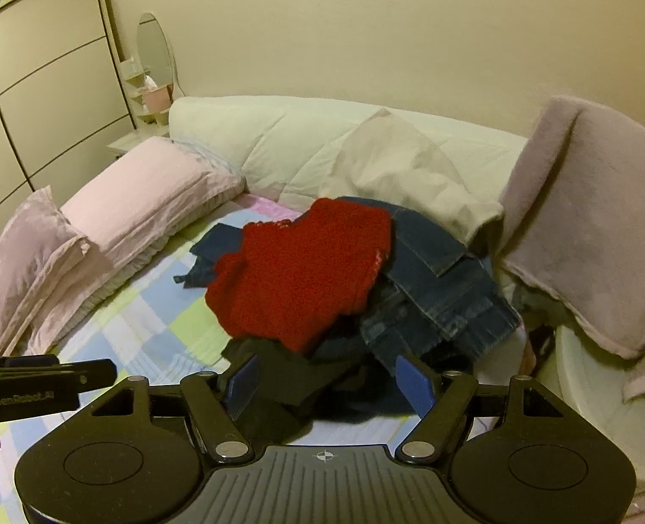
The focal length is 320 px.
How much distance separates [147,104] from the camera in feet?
4.44

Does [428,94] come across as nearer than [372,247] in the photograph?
No

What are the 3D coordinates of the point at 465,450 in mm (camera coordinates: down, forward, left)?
(38, 52, -30)

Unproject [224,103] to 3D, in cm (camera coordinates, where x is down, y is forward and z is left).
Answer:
(-56.0, 98.1, 34.0)

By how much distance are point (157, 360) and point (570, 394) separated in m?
0.78

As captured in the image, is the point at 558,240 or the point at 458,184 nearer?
the point at 558,240

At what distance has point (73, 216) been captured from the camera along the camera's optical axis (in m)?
0.71

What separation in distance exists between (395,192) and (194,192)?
0.56 meters

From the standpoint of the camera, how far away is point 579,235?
35.0 centimetres

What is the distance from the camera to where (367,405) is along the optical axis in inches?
16.77

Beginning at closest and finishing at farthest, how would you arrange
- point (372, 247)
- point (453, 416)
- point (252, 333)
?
point (453, 416)
point (372, 247)
point (252, 333)

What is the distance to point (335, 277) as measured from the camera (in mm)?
387

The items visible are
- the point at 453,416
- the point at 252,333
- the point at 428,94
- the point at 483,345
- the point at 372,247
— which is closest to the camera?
the point at 453,416

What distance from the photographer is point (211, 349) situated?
577 millimetres

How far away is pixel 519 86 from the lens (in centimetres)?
44.3

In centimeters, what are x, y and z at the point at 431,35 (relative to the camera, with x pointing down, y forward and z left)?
(-47.0, 50.4, -21.9)

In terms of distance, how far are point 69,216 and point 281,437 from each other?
2.788 feet

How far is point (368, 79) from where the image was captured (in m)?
0.68

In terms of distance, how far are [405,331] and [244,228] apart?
1.755 ft

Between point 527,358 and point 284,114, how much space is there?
0.85 meters

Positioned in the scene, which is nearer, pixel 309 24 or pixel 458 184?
pixel 458 184

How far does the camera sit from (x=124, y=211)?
28.77 inches

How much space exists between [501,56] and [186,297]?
0.84 metres
